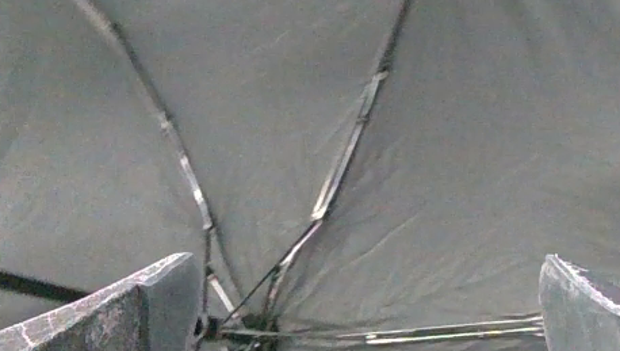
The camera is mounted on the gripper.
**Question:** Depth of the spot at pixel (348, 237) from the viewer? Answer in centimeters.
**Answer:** roughly 46.7 cm

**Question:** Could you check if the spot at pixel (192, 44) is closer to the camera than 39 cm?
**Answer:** no

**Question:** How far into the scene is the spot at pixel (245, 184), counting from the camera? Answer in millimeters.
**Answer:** roughly 532 mm

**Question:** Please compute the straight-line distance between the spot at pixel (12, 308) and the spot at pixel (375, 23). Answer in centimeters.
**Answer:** roughly 46.3 cm

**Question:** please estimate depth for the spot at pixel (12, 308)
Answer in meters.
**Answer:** roughly 0.632 m

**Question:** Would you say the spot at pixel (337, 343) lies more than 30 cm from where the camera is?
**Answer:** yes

